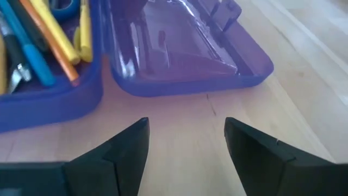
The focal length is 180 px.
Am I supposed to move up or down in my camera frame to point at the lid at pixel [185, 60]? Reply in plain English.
Shift up, then it points at the lid at pixel [185, 60].
